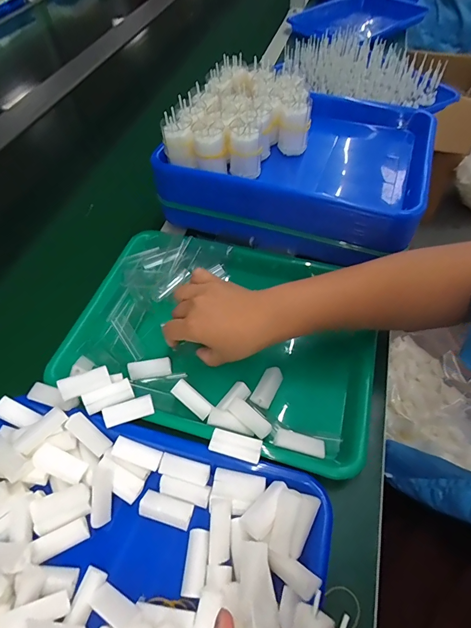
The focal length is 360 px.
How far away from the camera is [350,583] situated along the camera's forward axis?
0.967ft

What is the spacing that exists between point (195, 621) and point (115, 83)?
1.583m

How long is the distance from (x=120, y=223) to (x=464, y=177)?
4.226 ft

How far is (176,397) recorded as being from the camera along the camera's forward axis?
368 millimetres

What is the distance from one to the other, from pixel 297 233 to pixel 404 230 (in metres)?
0.119

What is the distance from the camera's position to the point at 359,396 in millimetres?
361

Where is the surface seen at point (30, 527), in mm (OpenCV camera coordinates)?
(-172, 180, 302)

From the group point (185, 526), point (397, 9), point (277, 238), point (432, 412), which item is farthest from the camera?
point (397, 9)

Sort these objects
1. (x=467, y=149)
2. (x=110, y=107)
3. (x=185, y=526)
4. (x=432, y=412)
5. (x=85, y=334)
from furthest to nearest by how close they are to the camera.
(x=110, y=107) → (x=467, y=149) → (x=432, y=412) → (x=85, y=334) → (x=185, y=526)

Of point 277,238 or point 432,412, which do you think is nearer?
point 277,238

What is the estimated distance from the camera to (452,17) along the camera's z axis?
1.328 meters

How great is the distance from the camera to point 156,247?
474 mm

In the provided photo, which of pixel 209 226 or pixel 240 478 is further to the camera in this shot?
pixel 209 226

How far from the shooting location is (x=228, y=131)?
41.7 centimetres

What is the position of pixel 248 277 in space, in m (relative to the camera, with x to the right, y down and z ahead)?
(0.017, -0.048, 0.472)

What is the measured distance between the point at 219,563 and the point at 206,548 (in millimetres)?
16

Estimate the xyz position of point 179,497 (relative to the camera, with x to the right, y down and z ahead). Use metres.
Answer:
(-0.050, 0.165, 0.323)

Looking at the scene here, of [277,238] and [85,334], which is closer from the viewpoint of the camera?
[85,334]

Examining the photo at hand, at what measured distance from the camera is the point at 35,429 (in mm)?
339

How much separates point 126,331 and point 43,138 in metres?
1.199

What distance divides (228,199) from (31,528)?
38.7 centimetres

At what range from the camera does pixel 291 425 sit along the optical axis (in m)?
0.372

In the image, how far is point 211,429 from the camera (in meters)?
0.337
